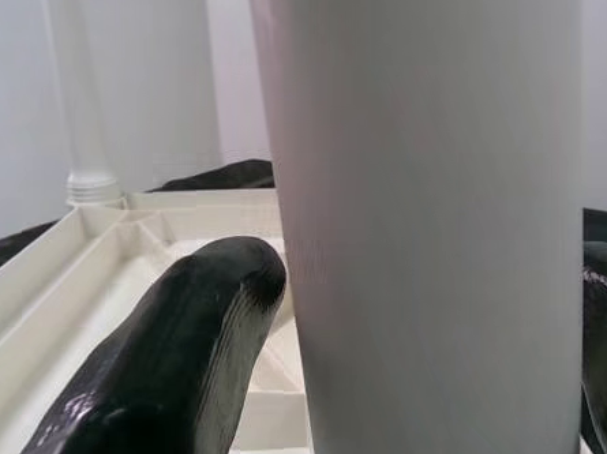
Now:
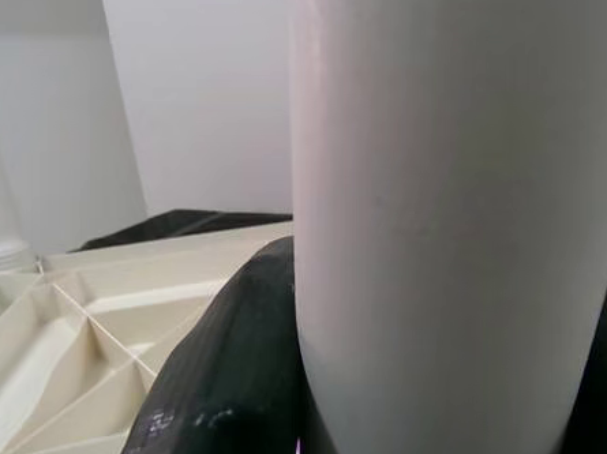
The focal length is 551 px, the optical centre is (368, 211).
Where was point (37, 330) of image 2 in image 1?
[120, 266]
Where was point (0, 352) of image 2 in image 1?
[86, 283]
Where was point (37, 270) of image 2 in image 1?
[121, 206]
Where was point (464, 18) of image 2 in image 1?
out of view
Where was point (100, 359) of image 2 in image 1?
hidden
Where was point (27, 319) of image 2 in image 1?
[112, 254]
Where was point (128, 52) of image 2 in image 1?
out of view
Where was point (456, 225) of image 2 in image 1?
out of view
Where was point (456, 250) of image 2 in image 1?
out of view
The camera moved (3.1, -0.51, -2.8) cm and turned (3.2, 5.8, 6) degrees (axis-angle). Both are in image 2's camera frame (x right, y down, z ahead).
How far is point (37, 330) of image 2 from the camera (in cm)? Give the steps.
In image 1: (120, 266)
Lens distortion: small
With the camera's turn undone = (120, 266) rotated by (-3.2, -5.8, -6) degrees = (56, 331)
Parallax in x = 56 - 37 = 19 px
Pixels from centre = 56 - 368 = -312 px
Depth = (focal length * move right - pixels from centre * move ahead) / parallax = (551 * 3.1 - (-312) * (-2.8)) / 19 = (1708.1 - 873.6) / 19 = 834.5 / 19 = 43.9 cm
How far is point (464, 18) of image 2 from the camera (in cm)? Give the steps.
In image 1: out of view, so can't triangulate
Estimated depth ~ 5.0 cm
